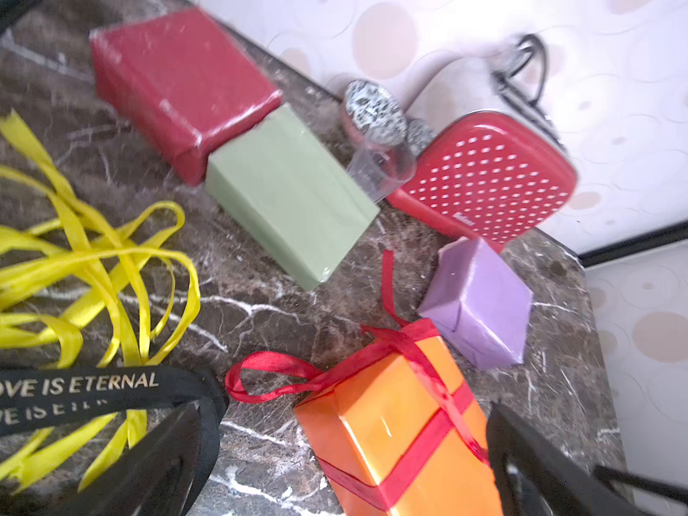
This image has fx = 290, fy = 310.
Compare the depth of the spot at (67, 448) and the spot at (428, 232); which is closer to the camera?
Answer: spot at (67, 448)
Can you tell me which is farther away, the black ribbon at (62, 386) or the spot at (356, 162)?
Answer: spot at (356, 162)
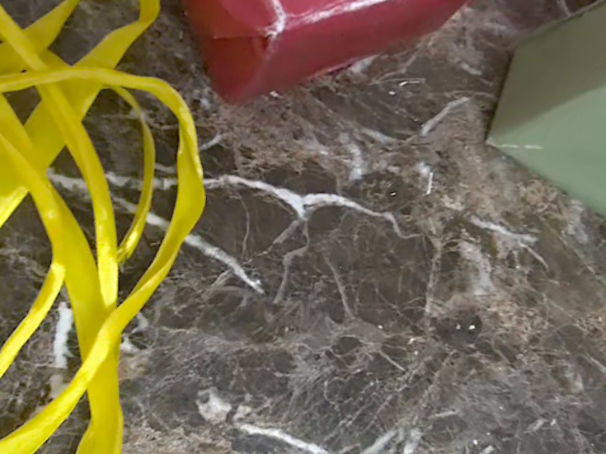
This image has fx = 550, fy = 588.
Compare the depth of the spot at (236, 220) and the spot at (337, 18); which is closer to the camera?
Answer: spot at (337, 18)
Can you tell me which is farther away, the spot at (335, 278) or the spot at (601, 435)?
Answer: spot at (601, 435)
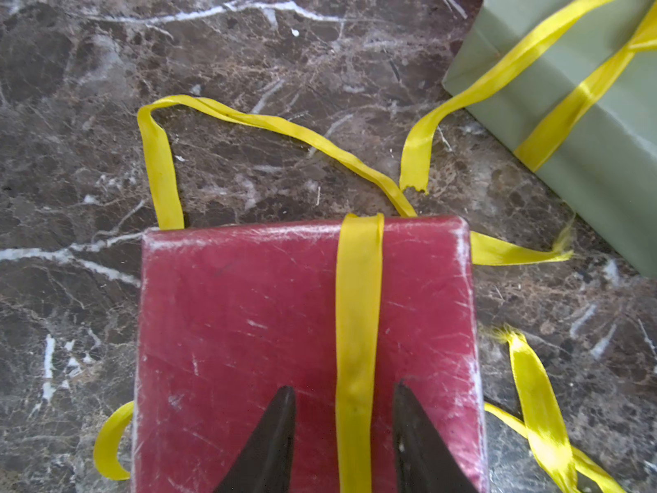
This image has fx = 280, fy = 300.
Compare the depth of the spot at (563, 457) and the spot at (188, 231); which is closer to the camera?
Answer: spot at (188, 231)
Can you tell me which is farther away, the dark red gift box at (250, 325) or the spot at (70, 290)?
Answer: spot at (70, 290)
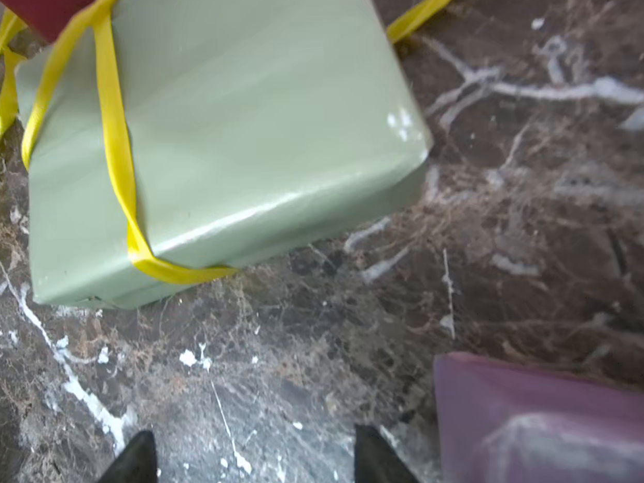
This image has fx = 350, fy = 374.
Compare the depth of the spot at (100, 465) and the spot at (345, 464); which is closer to the camera?
Answer: spot at (345, 464)
Can you tell me which is farther away, the spot at (282, 166) or the spot at (269, 457)?
Answer: spot at (269, 457)
